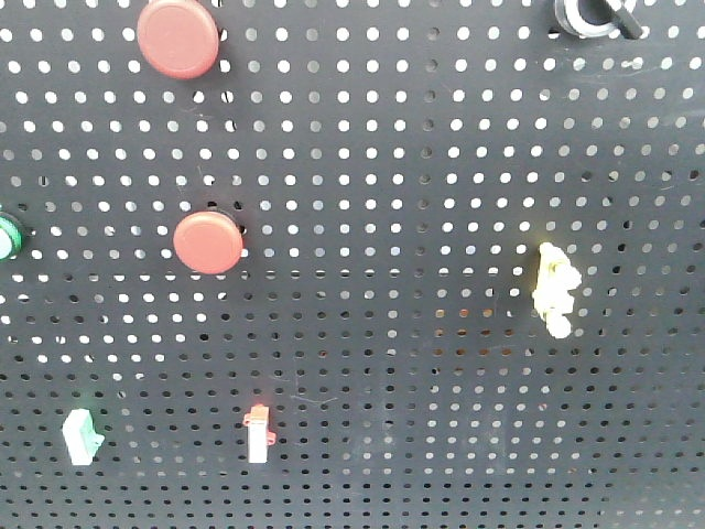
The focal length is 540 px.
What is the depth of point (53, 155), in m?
0.309
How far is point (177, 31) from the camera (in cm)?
26.1
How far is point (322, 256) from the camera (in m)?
0.342
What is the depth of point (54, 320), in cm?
35.8
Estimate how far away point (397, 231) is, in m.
0.335
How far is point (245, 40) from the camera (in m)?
0.285
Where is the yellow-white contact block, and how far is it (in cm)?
(557, 277), 30.9 cm
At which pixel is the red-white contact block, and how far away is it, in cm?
(260, 436), 38.3 cm
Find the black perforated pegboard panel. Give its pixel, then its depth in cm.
(264, 263), 34.2 cm
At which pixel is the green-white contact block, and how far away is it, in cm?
(80, 436), 38.1 cm
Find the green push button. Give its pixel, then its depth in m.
(11, 236), 0.316 m
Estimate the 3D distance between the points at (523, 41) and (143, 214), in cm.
23.7
